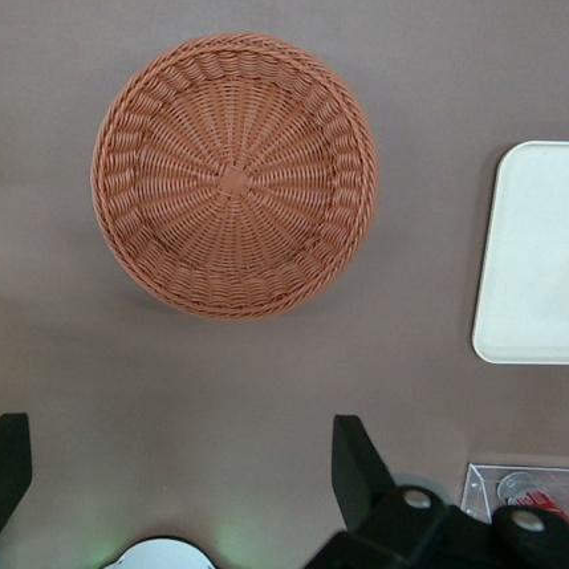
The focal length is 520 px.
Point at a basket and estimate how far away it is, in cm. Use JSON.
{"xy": [234, 178], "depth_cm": 56.9}
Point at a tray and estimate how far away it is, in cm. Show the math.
Location: (552, 251)
Opposite edges: (558, 142), (558, 364)
Span in the image = 364 - 142 = 222 px
Actual span ≈ 27.0 cm
Depth = focal length · actual span / span in the image = 520 · 27.0 / 222 = 63.2 cm
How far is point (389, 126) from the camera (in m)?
0.564
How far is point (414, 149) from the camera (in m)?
0.570
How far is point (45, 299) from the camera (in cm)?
62.4
